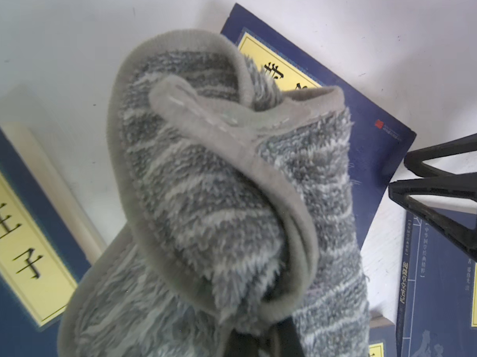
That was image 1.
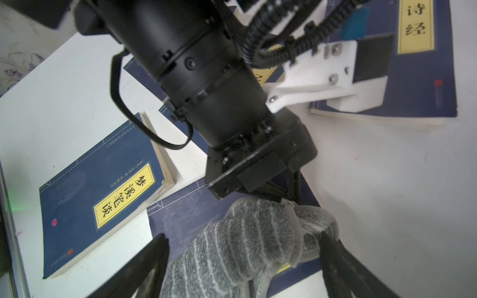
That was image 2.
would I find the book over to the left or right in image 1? right
